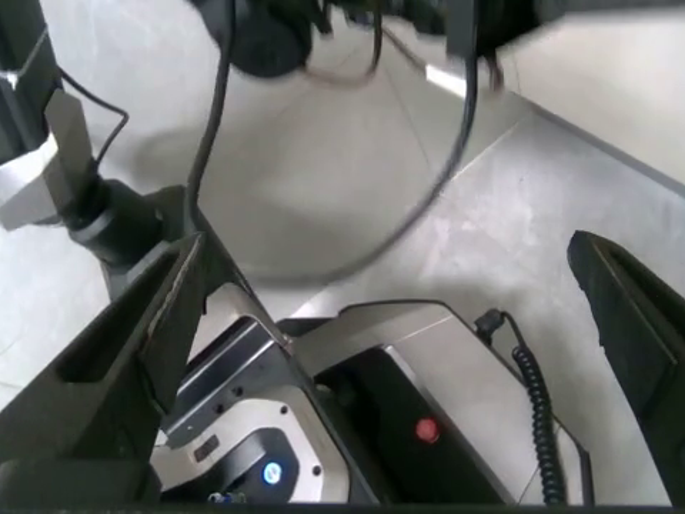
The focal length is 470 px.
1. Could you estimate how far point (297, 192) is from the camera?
32.2 in.
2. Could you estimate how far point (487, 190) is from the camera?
37.0 in.
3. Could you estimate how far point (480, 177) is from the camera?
37.8 in.
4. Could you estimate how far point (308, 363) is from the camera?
26.0 in.
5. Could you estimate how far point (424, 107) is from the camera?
32.1 in.
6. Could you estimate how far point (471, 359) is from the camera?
22.8 in.
